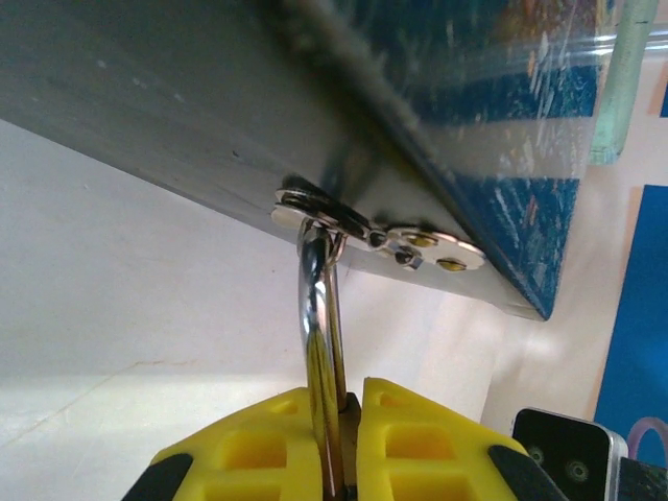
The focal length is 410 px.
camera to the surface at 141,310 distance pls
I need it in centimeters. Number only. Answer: 11.0
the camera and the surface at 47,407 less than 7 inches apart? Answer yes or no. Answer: Yes
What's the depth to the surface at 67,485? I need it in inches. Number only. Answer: 4.0
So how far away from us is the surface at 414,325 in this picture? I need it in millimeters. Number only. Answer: 279
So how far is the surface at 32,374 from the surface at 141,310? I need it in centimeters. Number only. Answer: 2.7
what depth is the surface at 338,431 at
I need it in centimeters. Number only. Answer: 6.9
